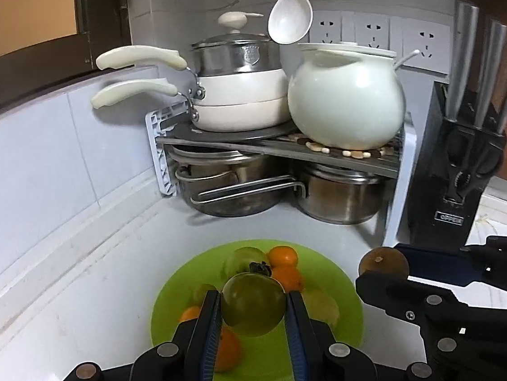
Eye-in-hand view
Q1. Between the white ceramic pot at (346, 100) and the green tomato at (252, 299), which is tinier in actual size?
A1. The green tomato.

Q2. Relative to the white ceramic pot at (346, 100), tell me if the green tomato at (252, 299) is right or left in the image.
A2. Left.

Q3. vertically in the picture, does the white ladle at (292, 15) go down or up to reach the white ceramic pot at (346, 100)?
A3. Down.

Q4. Measured from the white ladle, is the green tomato at (252, 299) up or down in the camera frame?
A4. Down.

Q5. The white ladle is the target. Does the green tomato at (252, 299) need to go farther from the camera or closer to it to reach it? Answer with one word.
A5. Farther.

Q6. The green tomato at (252, 299) is fixed. To meet it, should the white ceramic pot at (346, 100) go farther from the camera or closer to the camera? Reply with one of those two words.
A6. Closer.

